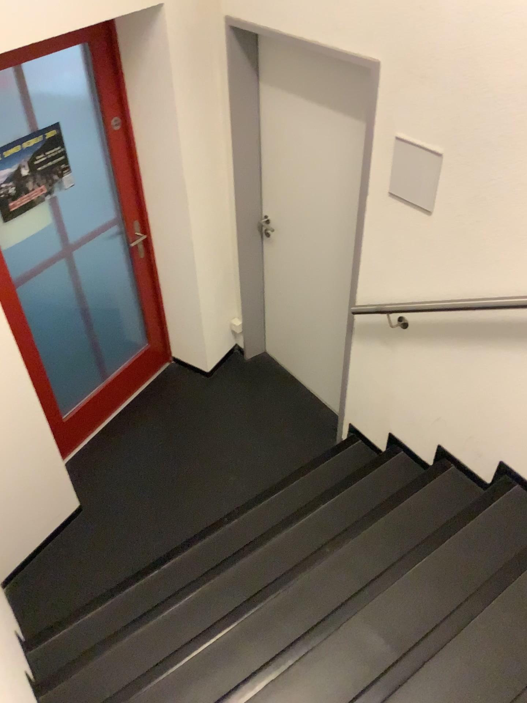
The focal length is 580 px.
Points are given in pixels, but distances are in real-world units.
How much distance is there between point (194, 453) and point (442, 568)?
163 centimetres

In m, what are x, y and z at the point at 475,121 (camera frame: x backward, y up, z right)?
(-1.78, 0.68, 0.65)

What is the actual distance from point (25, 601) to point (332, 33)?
2694 mm

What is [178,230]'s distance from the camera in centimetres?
316

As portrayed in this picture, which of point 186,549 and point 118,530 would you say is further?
point 118,530

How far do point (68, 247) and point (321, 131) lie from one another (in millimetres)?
1334

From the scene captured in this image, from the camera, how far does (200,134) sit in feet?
9.47

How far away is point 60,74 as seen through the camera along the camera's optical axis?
2.47 meters

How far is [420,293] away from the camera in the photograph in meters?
2.30

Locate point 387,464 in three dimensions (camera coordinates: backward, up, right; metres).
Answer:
(-2.84, -0.59, 0.61)

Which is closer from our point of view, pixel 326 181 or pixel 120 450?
pixel 326 181

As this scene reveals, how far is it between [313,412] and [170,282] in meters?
1.15

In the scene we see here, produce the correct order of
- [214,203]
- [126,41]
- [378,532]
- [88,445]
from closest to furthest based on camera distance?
[378,532] < [126,41] < [214,203] < [88,445]

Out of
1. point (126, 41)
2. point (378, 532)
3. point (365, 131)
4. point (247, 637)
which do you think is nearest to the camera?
point (247, 637)

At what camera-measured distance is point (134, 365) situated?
365 cm

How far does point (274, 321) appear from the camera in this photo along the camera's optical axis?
372 cm

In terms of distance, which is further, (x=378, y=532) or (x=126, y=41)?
(x=126, y=41)

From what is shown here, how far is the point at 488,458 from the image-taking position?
7.71 feet

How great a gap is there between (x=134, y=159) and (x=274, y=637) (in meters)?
2.28

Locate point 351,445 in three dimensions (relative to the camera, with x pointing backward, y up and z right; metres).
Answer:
(-3.13, -0.54, 0.48)

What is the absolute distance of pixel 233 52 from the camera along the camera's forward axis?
8.79 feet

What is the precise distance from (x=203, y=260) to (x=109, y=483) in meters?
1.32

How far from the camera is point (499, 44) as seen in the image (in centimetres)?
163
